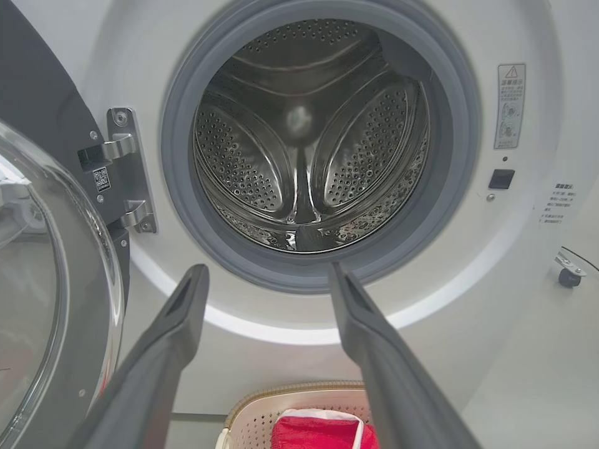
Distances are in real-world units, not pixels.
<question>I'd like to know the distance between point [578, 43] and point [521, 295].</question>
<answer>About 24.6 cm apart.</answer>
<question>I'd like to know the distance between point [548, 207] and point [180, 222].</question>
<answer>About 34.8 cm apart.</answer>
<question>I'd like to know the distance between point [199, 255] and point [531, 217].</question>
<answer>About 32.3 cm apart.</answer>
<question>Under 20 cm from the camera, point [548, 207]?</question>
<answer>No.</answer>
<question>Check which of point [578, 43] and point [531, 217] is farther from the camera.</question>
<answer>Point [531, 217] is further away.</answer>
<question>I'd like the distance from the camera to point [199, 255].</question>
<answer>The camera is 31.9 cm from point [199, 255].</answer>
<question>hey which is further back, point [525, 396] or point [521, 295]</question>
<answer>Point [525, 396].</answer>
